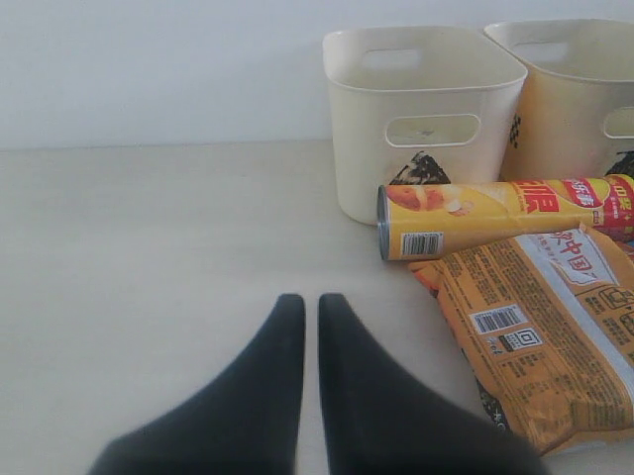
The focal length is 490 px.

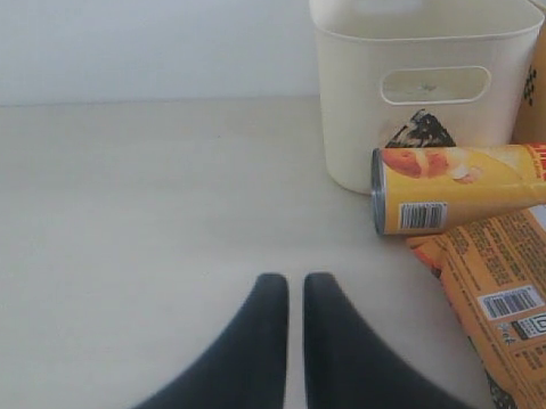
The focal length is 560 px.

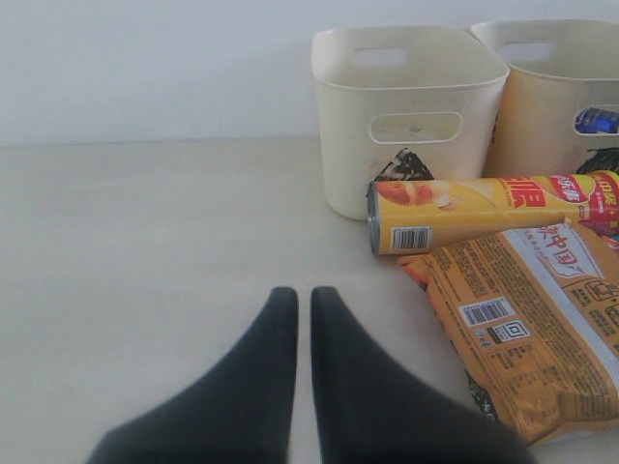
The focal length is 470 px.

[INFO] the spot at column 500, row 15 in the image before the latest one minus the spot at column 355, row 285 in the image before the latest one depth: 99 mm
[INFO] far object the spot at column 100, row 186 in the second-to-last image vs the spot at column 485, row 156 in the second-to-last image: the spot at column 100, row 186 in the second-to-last image
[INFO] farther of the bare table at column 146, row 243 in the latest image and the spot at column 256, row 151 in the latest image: the spot at column 256, row 151 in the latest image
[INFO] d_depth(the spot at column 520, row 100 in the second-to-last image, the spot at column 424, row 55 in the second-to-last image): 74 mm
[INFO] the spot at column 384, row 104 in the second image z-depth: 414 mm
